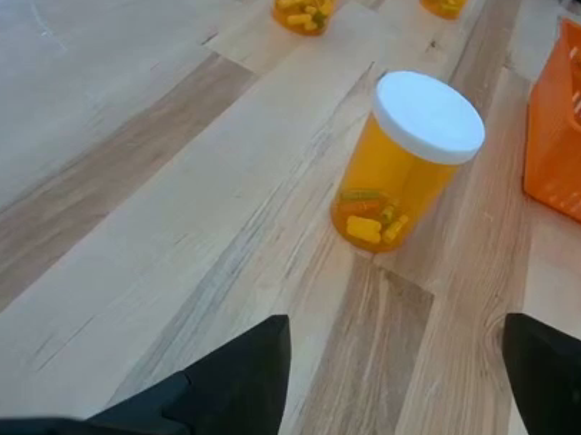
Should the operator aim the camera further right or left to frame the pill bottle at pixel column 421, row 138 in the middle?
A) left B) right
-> B
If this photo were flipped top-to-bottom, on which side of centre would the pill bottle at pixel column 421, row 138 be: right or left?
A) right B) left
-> A
